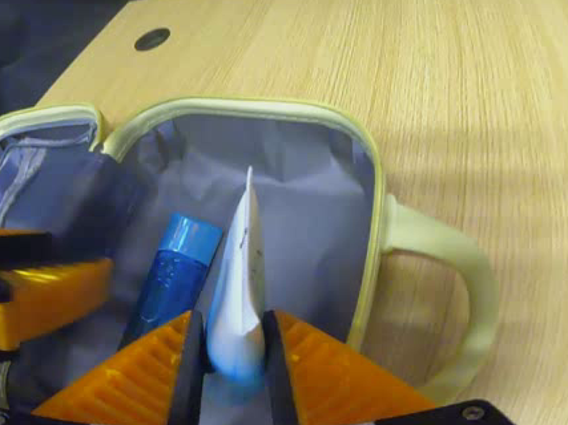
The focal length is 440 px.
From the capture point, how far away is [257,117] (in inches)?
11.09

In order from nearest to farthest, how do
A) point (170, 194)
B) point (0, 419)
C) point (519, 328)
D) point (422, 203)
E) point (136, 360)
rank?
1. point (0, 419)
2. point (136, 360)
3. point (519, 328)
4. point (422, 203)
5. point (170, 194)

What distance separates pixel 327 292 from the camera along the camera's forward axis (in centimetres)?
26.2

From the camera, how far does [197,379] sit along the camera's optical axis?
0.11m

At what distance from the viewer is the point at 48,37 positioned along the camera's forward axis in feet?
1.91

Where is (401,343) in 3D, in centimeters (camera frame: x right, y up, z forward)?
(7.2, -9.2, 24.2)

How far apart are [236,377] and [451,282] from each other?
17.2 centimetres

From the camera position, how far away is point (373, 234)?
21.0cm

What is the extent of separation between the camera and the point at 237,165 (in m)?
0.33

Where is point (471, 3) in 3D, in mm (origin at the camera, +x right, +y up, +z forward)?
(213, 239, 376)

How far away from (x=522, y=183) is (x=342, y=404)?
0.801ft

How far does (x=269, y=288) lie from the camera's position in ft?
0.91

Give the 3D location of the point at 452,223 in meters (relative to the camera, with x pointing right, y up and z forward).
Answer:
(0.113, -0.013, 0.273)

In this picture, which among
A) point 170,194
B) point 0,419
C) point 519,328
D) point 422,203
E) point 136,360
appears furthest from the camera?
point 170,194

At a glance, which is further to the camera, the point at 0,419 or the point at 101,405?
the point at 101,405

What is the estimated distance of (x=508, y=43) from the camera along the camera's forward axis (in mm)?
337

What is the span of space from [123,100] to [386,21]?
0.997ft

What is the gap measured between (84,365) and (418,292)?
8.94 inches

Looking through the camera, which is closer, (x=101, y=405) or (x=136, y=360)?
(x=101, y=405)

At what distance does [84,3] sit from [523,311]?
710mm

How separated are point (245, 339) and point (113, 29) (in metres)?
0.58

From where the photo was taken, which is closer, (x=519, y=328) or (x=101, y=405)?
(x=101, y=405)

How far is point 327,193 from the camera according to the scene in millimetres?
298
